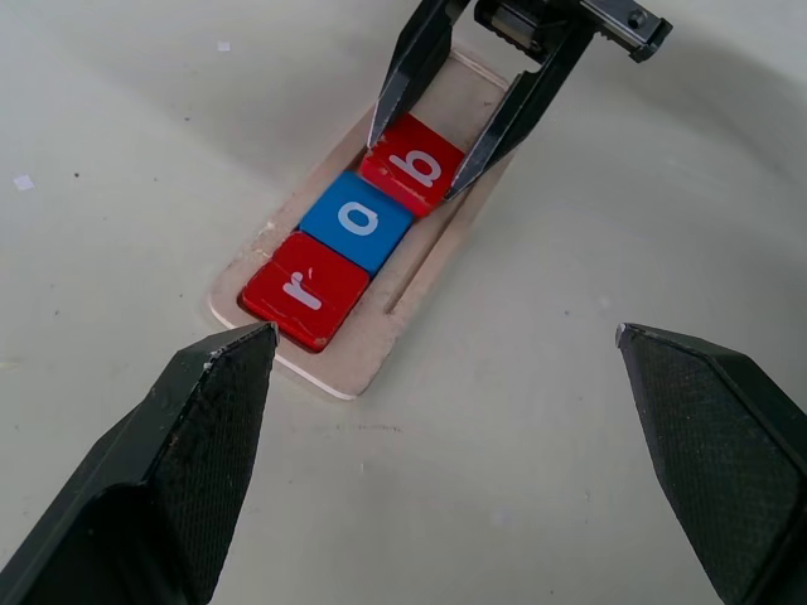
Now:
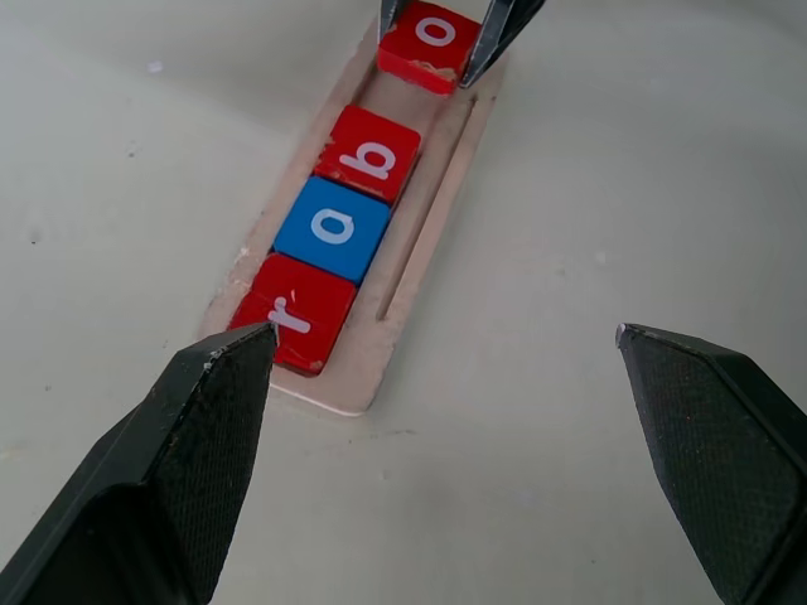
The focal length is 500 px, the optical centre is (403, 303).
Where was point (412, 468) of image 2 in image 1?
[394, 459]
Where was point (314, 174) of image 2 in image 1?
[348, 170]
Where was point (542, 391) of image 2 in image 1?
[529, 410]
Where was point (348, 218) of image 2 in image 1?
[374, 215]
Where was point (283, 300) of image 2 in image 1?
[299, 275]
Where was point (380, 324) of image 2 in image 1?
[386, 317]
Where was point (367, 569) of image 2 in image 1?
[334, 550]
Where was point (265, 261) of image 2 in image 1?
[288, 237]
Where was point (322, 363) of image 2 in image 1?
[326, 341]
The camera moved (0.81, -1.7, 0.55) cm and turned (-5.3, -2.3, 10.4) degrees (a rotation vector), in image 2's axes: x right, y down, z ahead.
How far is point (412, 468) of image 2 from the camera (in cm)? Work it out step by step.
Match in image 1: (394, 459)
Lens distortion: small
Corrected for the turn = (394, 459) rotated by (5.3, 2.3, -10.4) degrees = (437, 407)
Parallax in y = 407 − 468 = -61 px
Pixels from centre = 407 − 303 = 104 px
Depth = (focal length × move down − pixels from centre × move ahead) / parallax = (500 × (-1.7) − 104 × 0.55) / (-61) = (-850 − 57.2) / (-61) = -907.2 / (-61) = 14.9 cm
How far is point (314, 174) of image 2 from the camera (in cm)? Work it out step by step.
Match in image 1: (348, 170)
Lens distortion: small
Corrected for the turn = (348, 170) rotated by (5.3, 2.3, -10.4) degrees = (339, 131)
Parallax in y = 131 − 174 = -43 px
Pixels from centre = 131 − 303 = -172 px
Depth = (focal length × move down − pixels from centre × move ahead) / parallax = (500 × (-1.7) − (-172) × 0.55) / (-43) = (-850 − (-94.6)) / (-43) = -755.4 / (-43) = 17.6 cm
